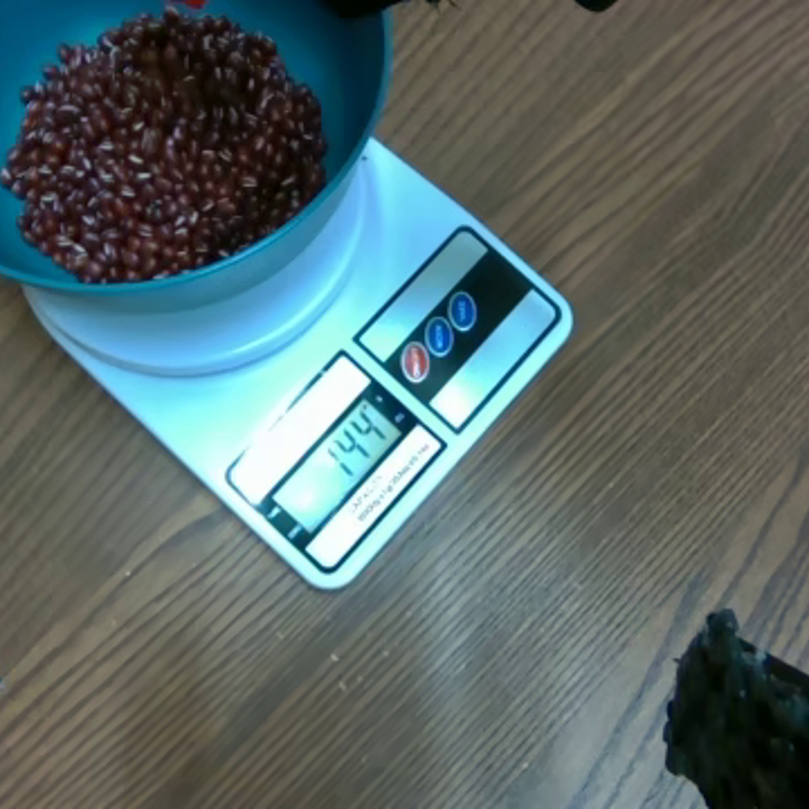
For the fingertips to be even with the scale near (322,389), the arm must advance 18.6 centimetres.
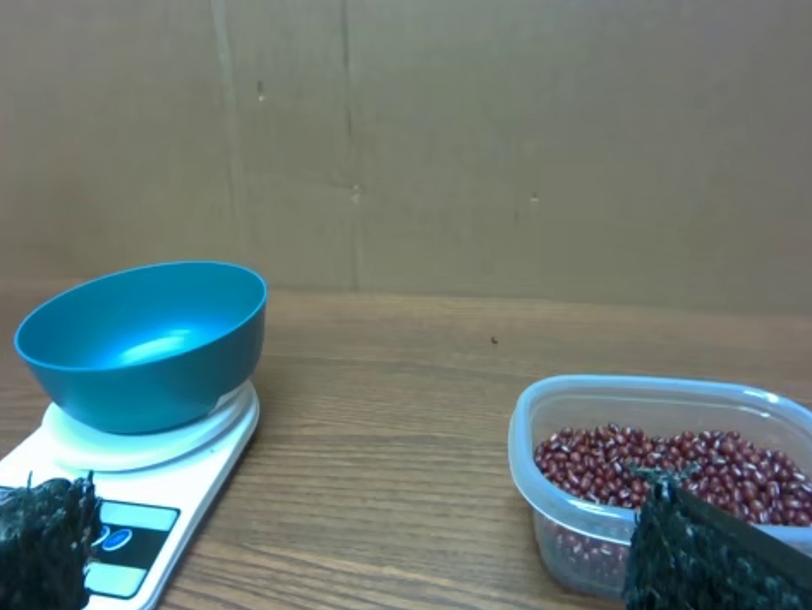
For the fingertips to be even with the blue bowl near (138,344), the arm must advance 32.4 centimetres.
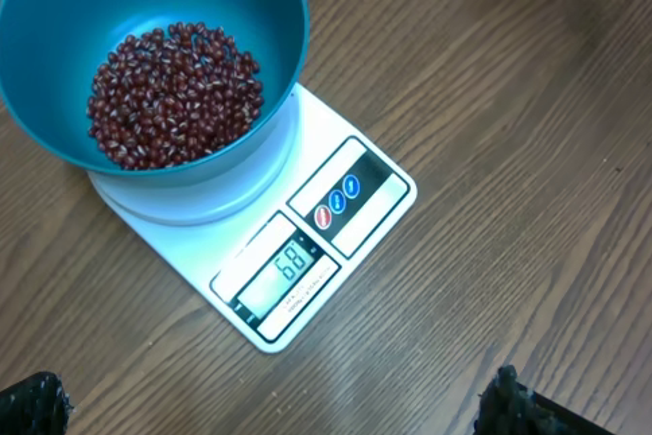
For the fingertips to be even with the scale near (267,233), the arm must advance 18.5 centimetres.
